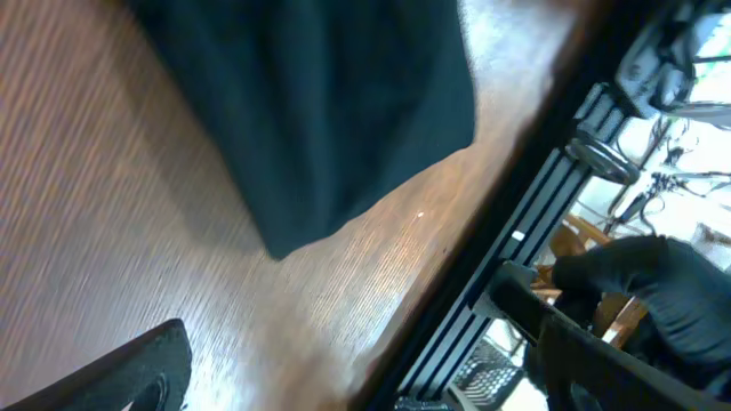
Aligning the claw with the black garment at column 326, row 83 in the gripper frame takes 1.6 centimeters left and 5.0 centimeters up.
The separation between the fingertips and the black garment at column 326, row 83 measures 10.3 centimeters.
